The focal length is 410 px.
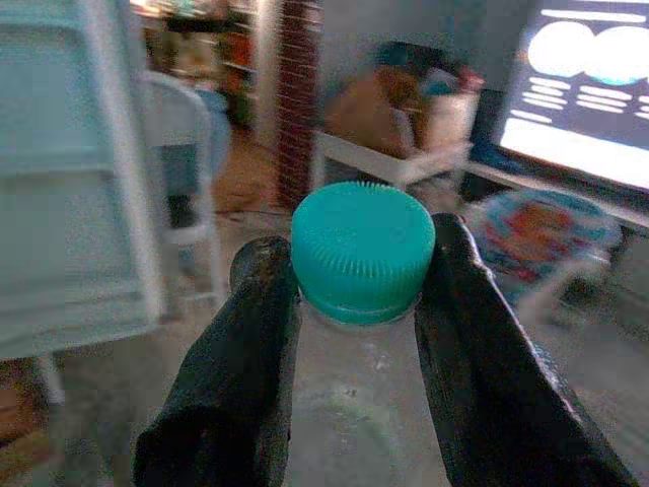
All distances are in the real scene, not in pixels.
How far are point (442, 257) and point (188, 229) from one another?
0.953m

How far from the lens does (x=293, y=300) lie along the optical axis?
0.257 ft

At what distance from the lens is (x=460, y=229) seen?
0.293ft

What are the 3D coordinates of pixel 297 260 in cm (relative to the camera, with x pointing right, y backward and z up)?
(-0.5, -8.3, -0.4)

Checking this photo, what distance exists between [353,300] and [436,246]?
2.1cm

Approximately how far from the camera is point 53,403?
3.067 ft

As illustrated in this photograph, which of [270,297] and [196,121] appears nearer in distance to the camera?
[270,297]

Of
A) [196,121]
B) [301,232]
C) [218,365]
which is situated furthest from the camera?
[196,121]

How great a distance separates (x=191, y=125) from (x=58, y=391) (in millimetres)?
692

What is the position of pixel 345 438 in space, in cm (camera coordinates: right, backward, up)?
(5.0, -90.4, -43.9)

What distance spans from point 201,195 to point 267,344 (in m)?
0.952

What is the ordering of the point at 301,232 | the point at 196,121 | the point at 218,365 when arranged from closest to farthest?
the point at 218,365 < the point at 301,232 < the point at 196,121

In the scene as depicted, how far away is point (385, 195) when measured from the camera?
9.3 cm

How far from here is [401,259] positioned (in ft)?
0.252

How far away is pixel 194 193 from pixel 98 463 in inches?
23.92

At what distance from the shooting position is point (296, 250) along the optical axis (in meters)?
0.084

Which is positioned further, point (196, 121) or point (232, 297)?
point (196, 121)

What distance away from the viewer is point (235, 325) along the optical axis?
0.218 feet

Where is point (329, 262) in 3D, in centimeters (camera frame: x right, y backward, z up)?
(0.1, -7.6, -0.4)

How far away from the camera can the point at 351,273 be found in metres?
0.075

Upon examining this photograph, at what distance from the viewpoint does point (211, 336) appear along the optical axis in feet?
0.219
